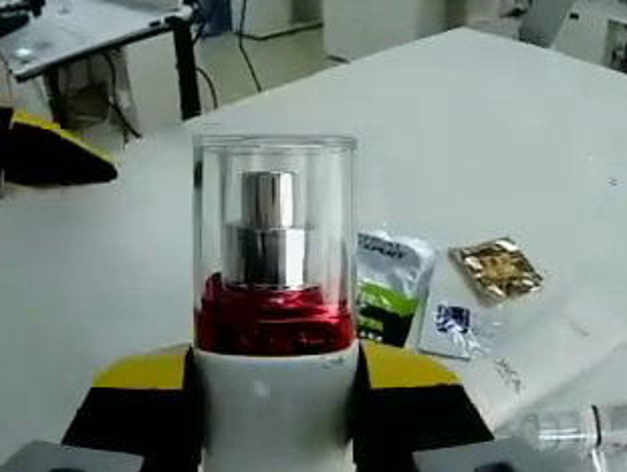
> how far the spot at column 378, row 178 from the pump bottle @ column 275, row 343
Reply in plain English.
Straight-line distance, the spot at column 378, row 178 to the pump bottle @ column 275, row 343: 35.5 centimeters.
> Estimate depth: the spot at column 515, row 410. Answer in a sentence.
The distance between the camera and the spot at column 515, row 410 comes out to 20.9 centimeters.
> depth check: the spot at column 154, row 388 vs the spot at column 9, row 63, which is farther
Answer in a sentence.
Between the spot at column 9, row 63 and the spot at column 154, row 388, the one that lies farther from the camera is the spot at column 9, row 63.
> From the spot at column 515, row 410, how far is the spot at column 9, row 63? Answer in a sentence.
The spot at column 515, row 410 and the spot at column 9, row 63 are 62.0 centimeters apart.
> I want to know how far the spot at column 242, row 67 is from the spot at column 154, row 388. Answer in a sentence.
The actual distance between the spot at column 242, row 67 and the spot at column 154, row 388 is close to 303.1 centimeters.
> Looking at this photo, is the spot at column 378, row 178 farther from the camera than the pump bottle @ column 275, row 343?
yes
